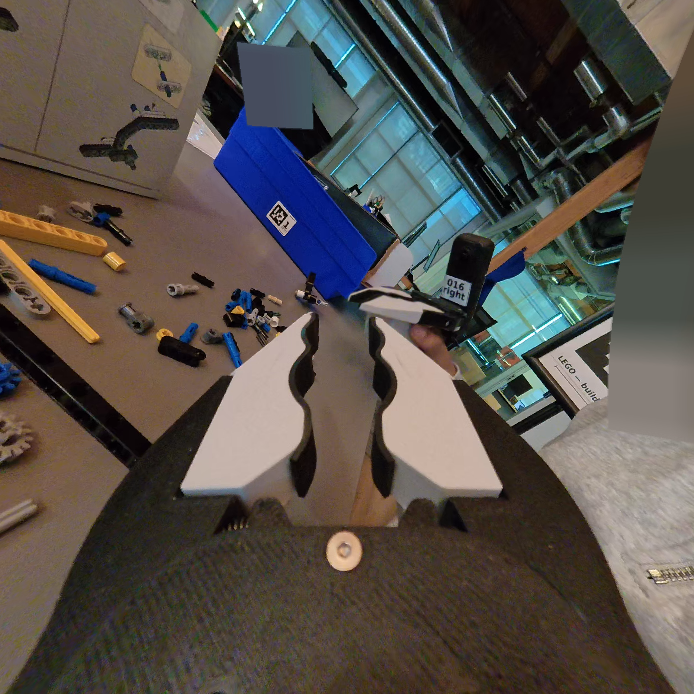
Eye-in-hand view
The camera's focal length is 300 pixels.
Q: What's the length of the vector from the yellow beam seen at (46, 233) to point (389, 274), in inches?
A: 16.2
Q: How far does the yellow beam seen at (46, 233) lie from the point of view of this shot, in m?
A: 0.142
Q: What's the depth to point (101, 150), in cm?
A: 19.4
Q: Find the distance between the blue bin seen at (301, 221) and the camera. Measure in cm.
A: 43.2
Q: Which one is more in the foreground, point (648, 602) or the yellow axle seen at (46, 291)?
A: yellow axle seen at (46, 291)
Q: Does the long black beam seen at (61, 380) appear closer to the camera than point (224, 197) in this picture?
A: yes
